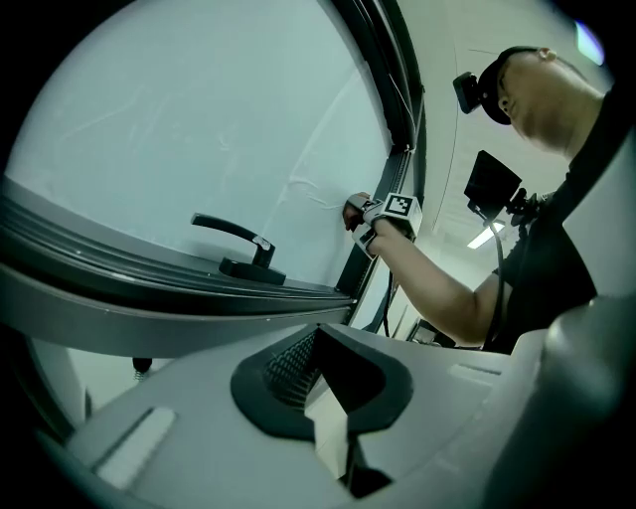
Please compare the spot at pixel (428, 246) and the spot at pixel (209, 267) and say which is nearer to the camera.
=> spot at pixel (209, 267)
depth of the spot at pixel (209, 176)
(Unit: meters) Digits only.
=> 0.162
Tell me how far it is between the spot at pixel (209, 176) and the spot at pixel (430, 180). (Unit: meters) Digits only.
=> 2.554
As seen in the photo, which lies farther from the camera: the spot at pixel (430, 180) or the spot at pixel (238, 211)?
=> spot at pixel (430, 180)
